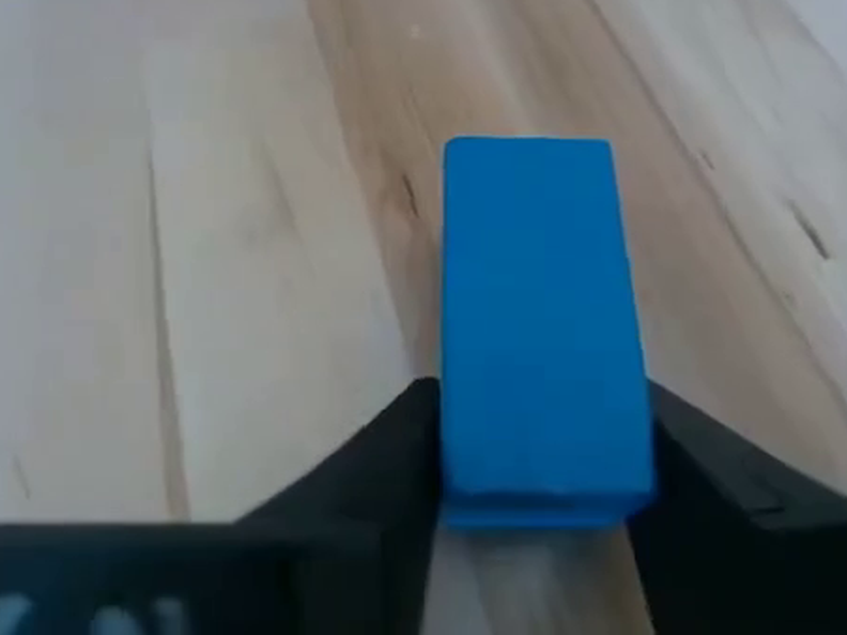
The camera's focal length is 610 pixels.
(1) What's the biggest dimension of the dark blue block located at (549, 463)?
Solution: 62 millimeters
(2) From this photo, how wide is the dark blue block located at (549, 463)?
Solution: 28 millimeters
